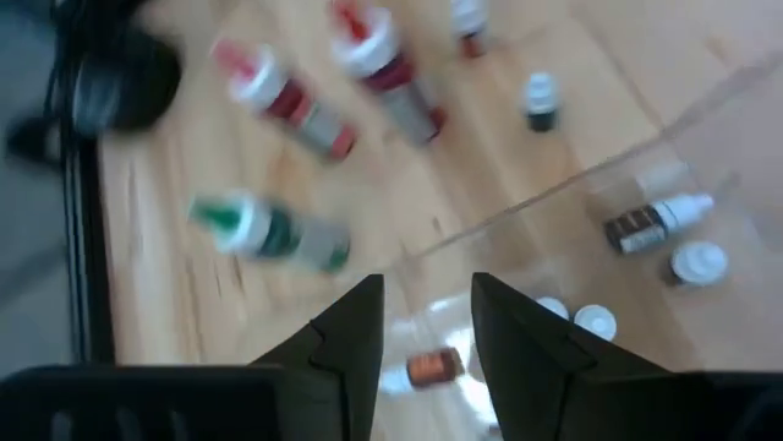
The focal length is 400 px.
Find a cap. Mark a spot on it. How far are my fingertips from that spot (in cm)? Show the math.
Where the fingertips would meet: at (431, 294), depth ~ 11.0 cm
Cap: at (700, 259), depth ~ 17.3 cm
Ahead = object depth - fingertip depth = 17.3 - 11.0 = 6.3 cm
Right of the fingertips ~ 12.5 cm
Down from the fingertips ~ -0.4 cm
Distance = sqrt(ahead**2 + right**2 + down**2) = sqrt(6.3**2 + 12.5**2 + (-0.4)**2) = 14.0 cm
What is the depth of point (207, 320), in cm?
31.6
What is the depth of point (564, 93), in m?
0.25
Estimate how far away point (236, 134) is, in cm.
35.2
